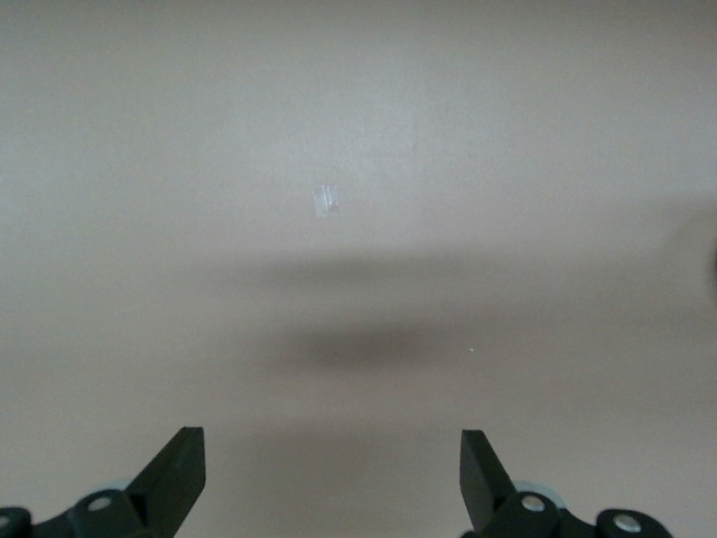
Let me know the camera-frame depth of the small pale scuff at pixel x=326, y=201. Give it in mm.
Roughly 435 mm.
